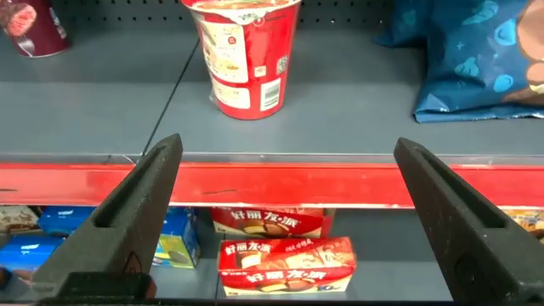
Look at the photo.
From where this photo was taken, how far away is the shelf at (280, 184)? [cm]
about 24.8 centimetres

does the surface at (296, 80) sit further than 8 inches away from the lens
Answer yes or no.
yes

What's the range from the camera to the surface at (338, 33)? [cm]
about 44.1 centimetres

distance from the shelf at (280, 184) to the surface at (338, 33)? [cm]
about 30.8 centimetres

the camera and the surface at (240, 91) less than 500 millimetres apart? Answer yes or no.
yes

